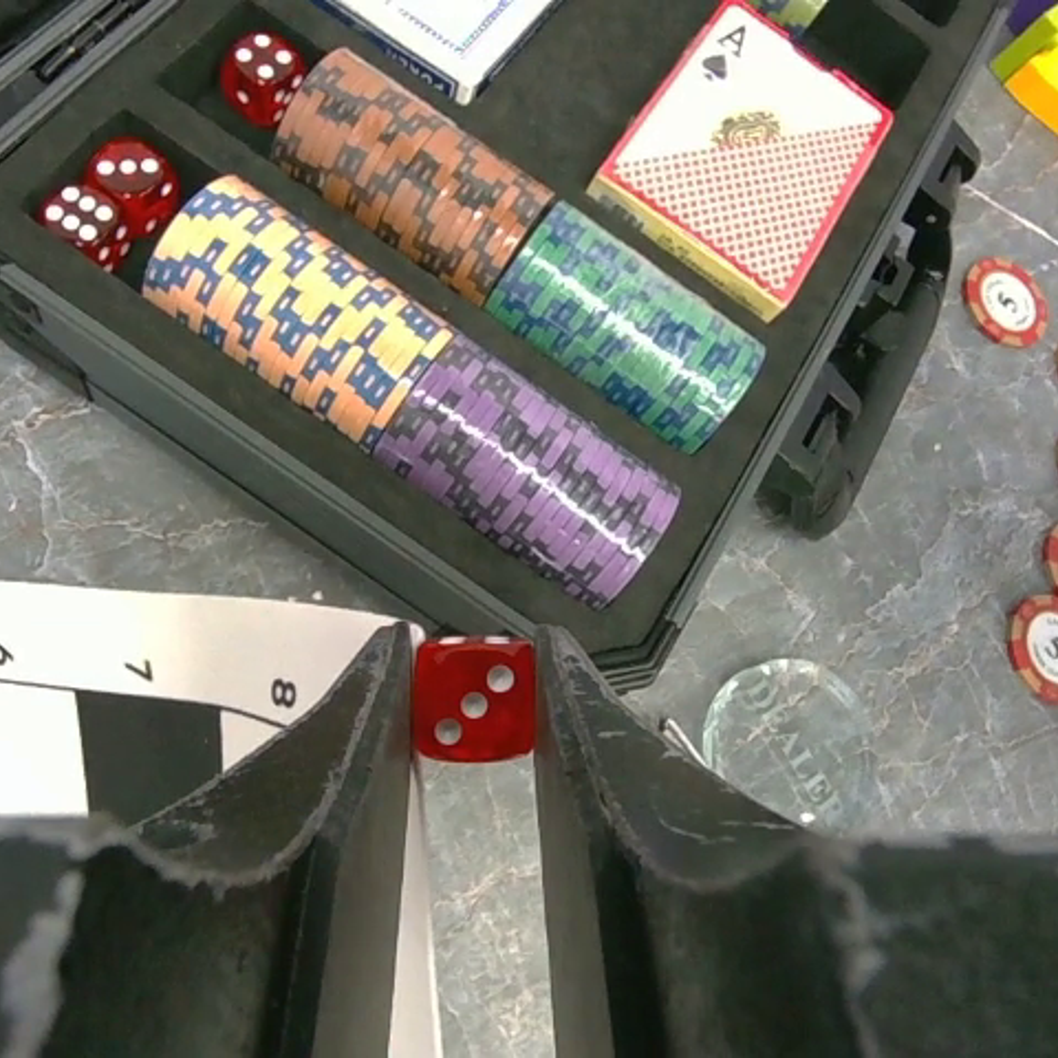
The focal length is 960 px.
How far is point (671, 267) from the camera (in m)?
0.27
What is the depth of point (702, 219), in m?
0.27
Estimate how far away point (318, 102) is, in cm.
23.8
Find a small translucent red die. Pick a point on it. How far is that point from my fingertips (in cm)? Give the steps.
Where the fingertips would meet: pixel (474, 651), depth ≈ 14.9 cm
Small translucent red die: pixel (78, 214), depth ≈ 23.4 cm
Forward = object depth - fingertip depth = 23.4 - 14.9 = 8.5 cm
Right of the fingertips ≈ -9.9 cm
Down from the fingertips ≈ -9.7 cm
Straight-line distance = sqrt(forward^2 + right^2 + down^2) = sqrt(8.5^2 + (-9.9)^2 + (-9.7)^2) = 16.3 cm
